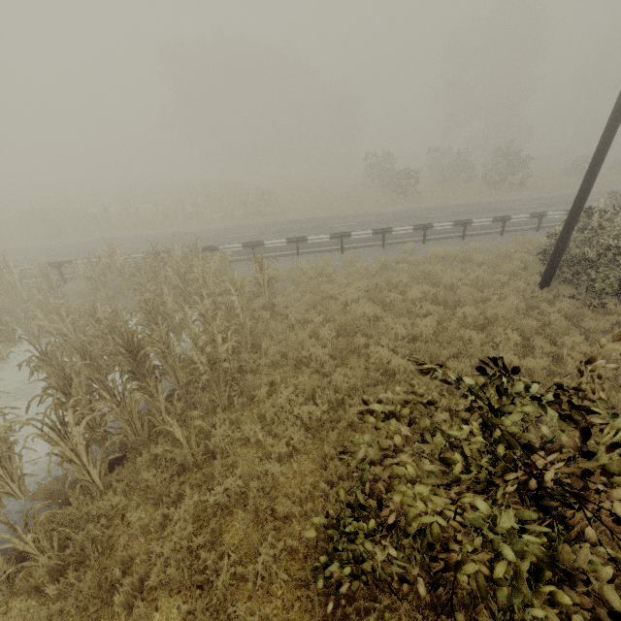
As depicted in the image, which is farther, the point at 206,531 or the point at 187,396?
the point at 187,396

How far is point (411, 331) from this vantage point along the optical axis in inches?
328

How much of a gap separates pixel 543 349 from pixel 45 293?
47.6 feet

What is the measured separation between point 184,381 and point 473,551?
6155 millimetres

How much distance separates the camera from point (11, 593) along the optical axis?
4.05 m

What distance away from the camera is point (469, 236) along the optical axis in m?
15.5

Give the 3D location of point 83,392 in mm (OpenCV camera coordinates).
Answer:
(-4065, 1471, 5570)

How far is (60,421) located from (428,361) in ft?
22.8

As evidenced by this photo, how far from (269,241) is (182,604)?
1221 cm

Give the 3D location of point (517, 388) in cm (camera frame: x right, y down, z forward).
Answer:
(187, 70, 280)

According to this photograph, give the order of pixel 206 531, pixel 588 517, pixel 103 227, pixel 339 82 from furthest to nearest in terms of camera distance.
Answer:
pixel 339 82, pixel 103 227, pixel 206 531, pixel 588 517

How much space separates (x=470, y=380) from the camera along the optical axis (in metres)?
4.25

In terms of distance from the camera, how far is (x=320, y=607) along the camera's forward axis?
11.7ft

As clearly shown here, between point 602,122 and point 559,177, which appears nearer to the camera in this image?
point 559,177

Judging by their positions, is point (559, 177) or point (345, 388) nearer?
point (345, 388)

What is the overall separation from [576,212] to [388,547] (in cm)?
1001

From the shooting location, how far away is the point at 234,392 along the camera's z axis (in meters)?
6.31

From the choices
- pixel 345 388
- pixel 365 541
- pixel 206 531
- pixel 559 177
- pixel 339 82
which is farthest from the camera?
pixel 339 82

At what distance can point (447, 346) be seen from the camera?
7.68m
